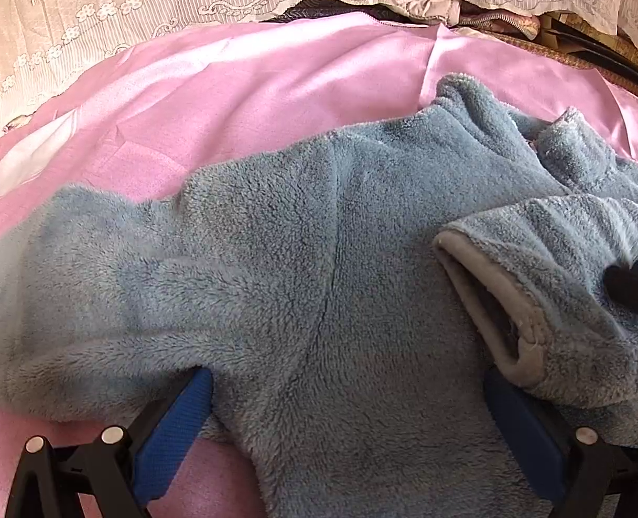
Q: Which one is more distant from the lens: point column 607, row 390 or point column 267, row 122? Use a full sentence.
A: From the camera's viewpoint, the farther of point column 607, row 390 and point column 267, row 122 is point column 267, row 122.
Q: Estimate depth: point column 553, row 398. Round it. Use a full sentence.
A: Along the camera's viewing axis, point column 553, row 398 is 3 inches out.
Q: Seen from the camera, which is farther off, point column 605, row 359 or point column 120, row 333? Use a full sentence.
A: Comparing point column 120, row 333 and point column 605, row 359, the more distant object is point column 120, row 333.
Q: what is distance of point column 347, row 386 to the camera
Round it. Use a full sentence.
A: The z-distance from the camera to point column 347, row 386 is 4 inches.
